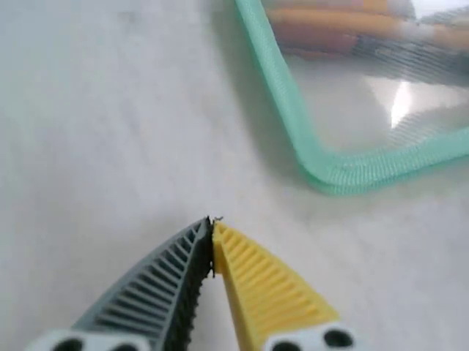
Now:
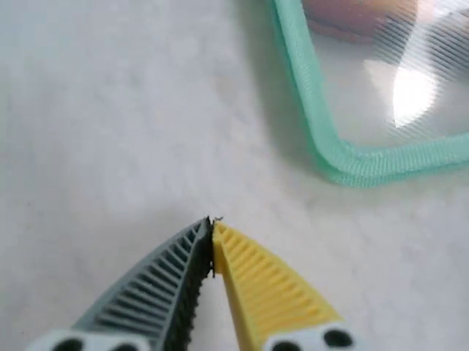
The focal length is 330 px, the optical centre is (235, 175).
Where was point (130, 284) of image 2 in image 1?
on the gripper
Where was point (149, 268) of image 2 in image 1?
on the gripper
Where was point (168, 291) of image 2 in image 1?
on the gripper
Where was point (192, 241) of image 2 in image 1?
on the gripper
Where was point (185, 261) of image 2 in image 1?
on the gripper
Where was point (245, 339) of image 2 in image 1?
on the gripper
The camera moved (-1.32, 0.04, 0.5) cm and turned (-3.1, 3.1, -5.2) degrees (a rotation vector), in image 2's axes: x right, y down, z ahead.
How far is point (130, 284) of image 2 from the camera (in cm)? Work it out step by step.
Same point in image 1: it moves with the camera, so can't triangulate
Depth by eye ≈ 9.6 cm
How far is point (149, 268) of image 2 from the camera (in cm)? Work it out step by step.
Same point in image 1: it moves with the camera, so can't triangulate
Depth by eye ≈ 10.4 cm
